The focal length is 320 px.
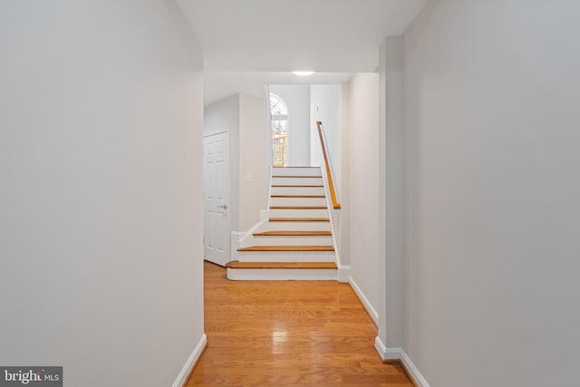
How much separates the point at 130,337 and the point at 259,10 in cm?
179

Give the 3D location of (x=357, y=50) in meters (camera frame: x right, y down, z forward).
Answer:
(0.51, -1.08, 2.44)

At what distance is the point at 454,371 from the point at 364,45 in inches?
82.3

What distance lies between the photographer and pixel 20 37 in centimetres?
77

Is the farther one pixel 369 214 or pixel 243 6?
pixel 369 214

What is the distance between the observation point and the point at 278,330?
8.70ft

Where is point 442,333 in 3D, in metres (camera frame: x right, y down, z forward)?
(0.77, 0.71, 1.62)

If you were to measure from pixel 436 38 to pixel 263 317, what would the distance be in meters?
2.49

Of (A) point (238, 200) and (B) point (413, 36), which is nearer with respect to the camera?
(B) point (413, 36)

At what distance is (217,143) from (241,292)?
2.48m

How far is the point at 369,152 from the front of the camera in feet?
10.00

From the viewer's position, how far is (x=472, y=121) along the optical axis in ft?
4.46

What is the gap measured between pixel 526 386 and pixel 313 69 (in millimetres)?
2543

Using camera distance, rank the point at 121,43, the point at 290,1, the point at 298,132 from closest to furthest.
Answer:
the point at 121,43 → the point at 290,1 → the point at 298,132

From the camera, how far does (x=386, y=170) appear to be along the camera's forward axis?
2.19 meters

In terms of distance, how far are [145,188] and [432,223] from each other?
146 centimetres

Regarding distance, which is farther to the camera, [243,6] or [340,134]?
[340,134]

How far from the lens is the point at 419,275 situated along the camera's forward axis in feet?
6.32

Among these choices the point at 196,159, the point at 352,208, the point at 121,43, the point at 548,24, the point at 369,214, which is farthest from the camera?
the point at 352,208

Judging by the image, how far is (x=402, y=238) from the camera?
2180 millimetres

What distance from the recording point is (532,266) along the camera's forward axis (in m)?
1.02

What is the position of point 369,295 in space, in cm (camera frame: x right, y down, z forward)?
(75, 96, 305)

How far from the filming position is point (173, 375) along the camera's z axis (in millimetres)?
1771
